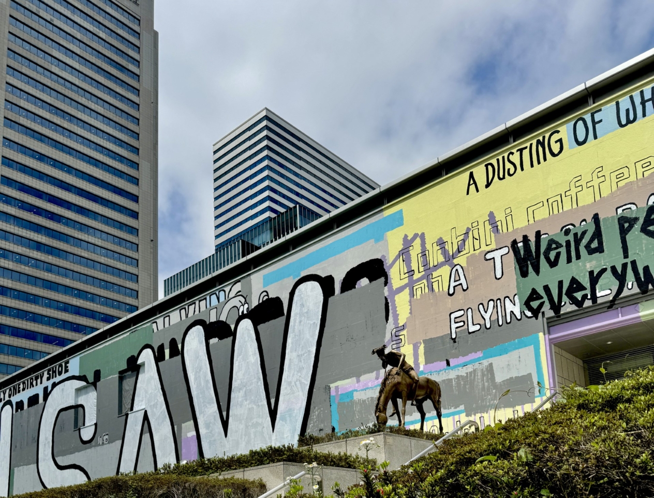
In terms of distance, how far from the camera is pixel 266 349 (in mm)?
32156

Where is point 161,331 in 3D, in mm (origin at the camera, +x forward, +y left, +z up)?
(39500, 9159, -4587)

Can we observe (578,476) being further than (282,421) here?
No

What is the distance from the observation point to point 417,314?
25.8 metres

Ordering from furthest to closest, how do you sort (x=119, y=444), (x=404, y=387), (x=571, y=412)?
(x=119, y=444) > (x=404, y=387) > (x=571, y=412)

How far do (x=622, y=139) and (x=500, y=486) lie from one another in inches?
632

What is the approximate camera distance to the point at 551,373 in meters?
21.7

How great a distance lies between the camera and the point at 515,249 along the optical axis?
2339 cm

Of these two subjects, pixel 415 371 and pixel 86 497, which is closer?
pixel 86 497

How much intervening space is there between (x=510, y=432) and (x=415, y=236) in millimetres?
17095

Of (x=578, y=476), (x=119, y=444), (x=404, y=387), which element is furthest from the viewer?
(x=119, y=444)

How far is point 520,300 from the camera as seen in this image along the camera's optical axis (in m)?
23.0

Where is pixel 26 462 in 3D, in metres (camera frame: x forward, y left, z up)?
(47.88, 20.14, -14.29)

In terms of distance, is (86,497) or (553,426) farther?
(86,497)

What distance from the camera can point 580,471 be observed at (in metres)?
8.08

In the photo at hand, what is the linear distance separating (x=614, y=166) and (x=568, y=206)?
5.95 feet

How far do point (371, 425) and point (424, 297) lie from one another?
5.01 m

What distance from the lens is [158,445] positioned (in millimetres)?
36875

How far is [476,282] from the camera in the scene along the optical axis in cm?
2420

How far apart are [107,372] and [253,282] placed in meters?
14.0

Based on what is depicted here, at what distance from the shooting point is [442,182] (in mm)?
26500

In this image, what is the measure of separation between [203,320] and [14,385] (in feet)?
77.6

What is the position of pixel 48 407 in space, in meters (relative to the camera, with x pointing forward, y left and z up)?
(47.03, 18.32, -10.46)
